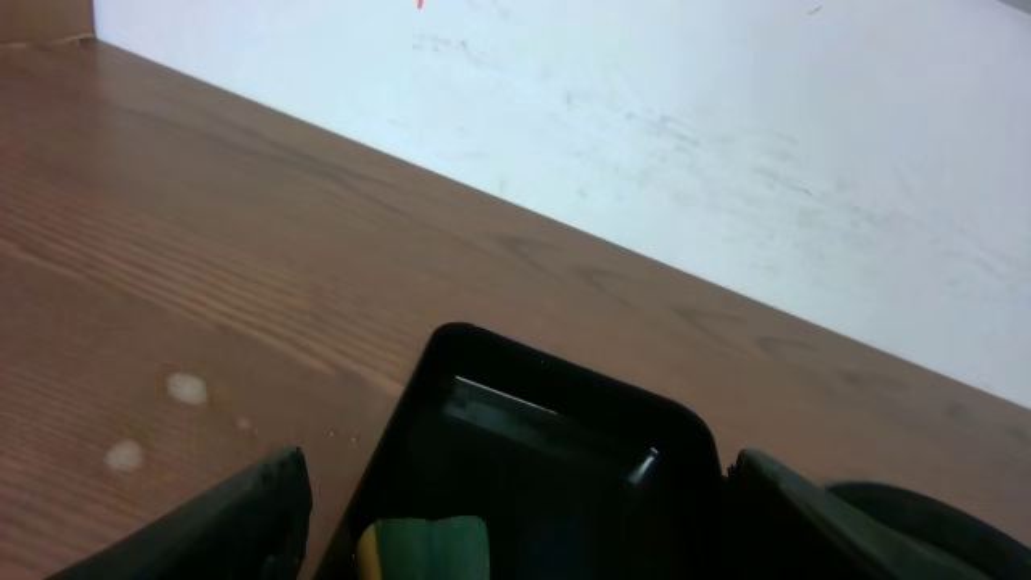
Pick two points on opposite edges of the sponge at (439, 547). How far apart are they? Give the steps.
True size ~ 5.9 cm
Edges: (358, 547), (488, 547)
Size in the image = 488 - 358 = 130 px
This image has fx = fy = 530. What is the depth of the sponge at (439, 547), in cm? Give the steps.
Distance = focal length * true size / size in the image = 530 * 5.9 / 130 = 24.1 cm
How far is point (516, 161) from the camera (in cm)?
55.8
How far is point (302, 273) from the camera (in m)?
0.374
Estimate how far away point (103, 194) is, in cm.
36.5
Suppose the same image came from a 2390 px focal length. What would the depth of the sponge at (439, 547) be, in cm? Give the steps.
Distance = focal length * true size / size in the image = 2390 * 5.9 / 130 = 108.5 cm
